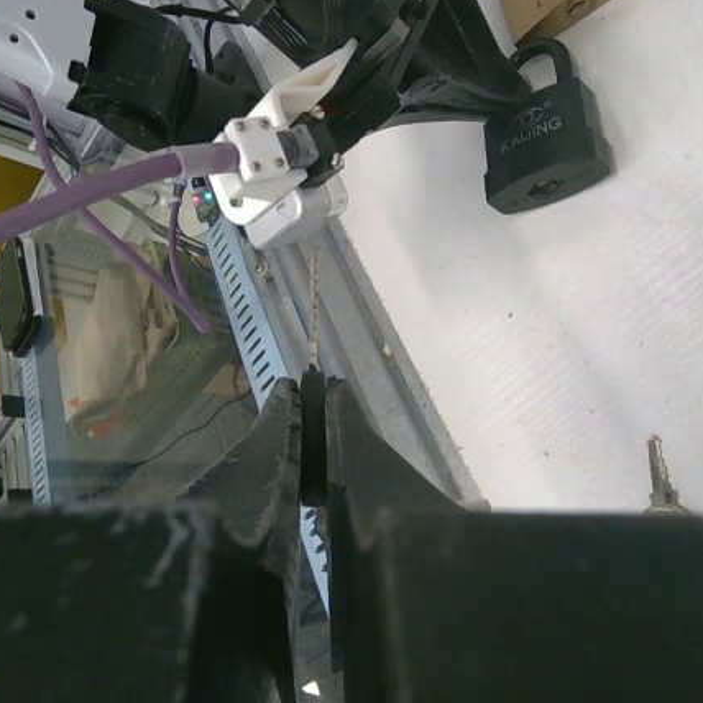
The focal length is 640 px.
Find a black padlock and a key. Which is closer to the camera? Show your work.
Black padlock: at (547, 148), depth ≈ 29.6 cm
Key: at (666, 496), depth ≈ 25.6 cm
Depths: 25.6 < 29.6
Closer to the camera: key
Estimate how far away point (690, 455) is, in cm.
25.4
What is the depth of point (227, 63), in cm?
56.8
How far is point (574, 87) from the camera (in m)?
0.297
